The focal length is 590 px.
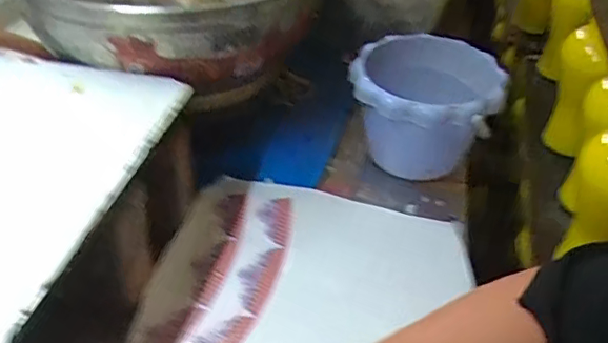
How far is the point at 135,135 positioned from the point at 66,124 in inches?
2.63

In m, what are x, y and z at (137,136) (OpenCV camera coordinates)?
(-0.130, -0.028, 0.457)

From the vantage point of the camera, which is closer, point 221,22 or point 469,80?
point 221,22

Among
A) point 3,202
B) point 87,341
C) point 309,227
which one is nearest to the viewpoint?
point 3,202

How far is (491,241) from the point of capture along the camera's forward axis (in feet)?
3.563

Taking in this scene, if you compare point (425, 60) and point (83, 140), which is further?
point (425, 60)

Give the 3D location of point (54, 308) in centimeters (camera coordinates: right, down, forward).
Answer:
(-19.3, 10.6, 45.2)

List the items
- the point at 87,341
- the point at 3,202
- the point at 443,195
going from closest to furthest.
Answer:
1. the point at 3,202
2. the point at 87,341
3. the point at 443,195

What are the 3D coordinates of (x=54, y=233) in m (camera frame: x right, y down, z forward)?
(-0.161, 0.040, 0.378)

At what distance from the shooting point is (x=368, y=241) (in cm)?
56.6

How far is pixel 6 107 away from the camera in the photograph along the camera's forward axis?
0.493 m

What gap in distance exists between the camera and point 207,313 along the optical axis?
0.497 m

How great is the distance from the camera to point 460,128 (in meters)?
0.558

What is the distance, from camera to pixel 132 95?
1.638 ft

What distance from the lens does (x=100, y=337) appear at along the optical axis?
18.07 inches

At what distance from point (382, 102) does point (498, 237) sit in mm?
607

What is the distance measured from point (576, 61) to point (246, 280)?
0.519 meters

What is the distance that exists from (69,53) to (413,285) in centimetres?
39.0

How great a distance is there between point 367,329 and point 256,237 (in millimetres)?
136

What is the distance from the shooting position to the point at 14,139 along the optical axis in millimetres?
465

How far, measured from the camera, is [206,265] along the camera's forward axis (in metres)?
0.535

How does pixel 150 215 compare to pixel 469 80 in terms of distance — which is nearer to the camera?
pixel 150 215

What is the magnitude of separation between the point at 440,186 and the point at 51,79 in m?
0.401
